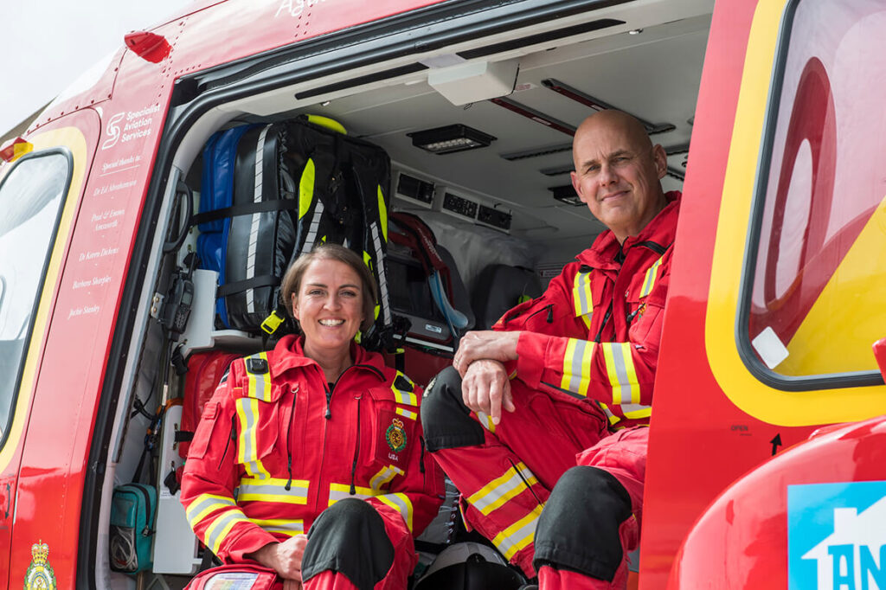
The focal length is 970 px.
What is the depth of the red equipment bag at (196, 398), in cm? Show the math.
Endpoints: (238, 353), (180, 457)
Real size: about 43.5 cm
Apparent size = sqrt((238 - 180)^2 + (457 - 353)^2) = 119 px
Depth = focal length * real size / apparent size = 970 * 43.5 / 119 = 354.6 cm
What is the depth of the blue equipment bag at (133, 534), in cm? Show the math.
Endpoints: (135, 482), (128, 573)
Real size: about 31.1 cm
Apparent size = sqrt((135 - 128)^2 + (573 - 482)^2) = 91 px
Depth = focal length * real size / apparent size = 970 * 31.1 / 91 = 331.5 cm
